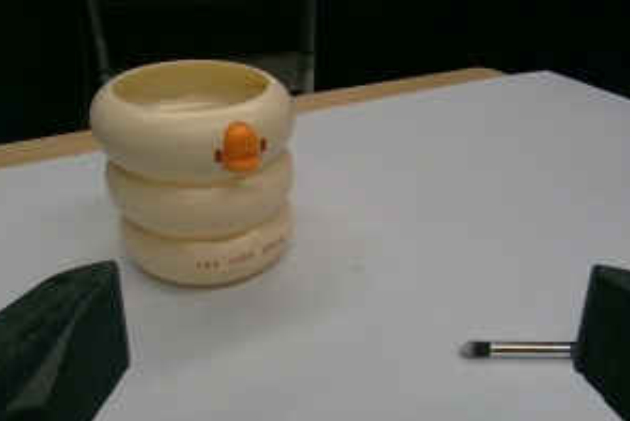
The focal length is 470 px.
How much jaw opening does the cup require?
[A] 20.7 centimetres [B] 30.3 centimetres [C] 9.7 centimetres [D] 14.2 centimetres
[C]
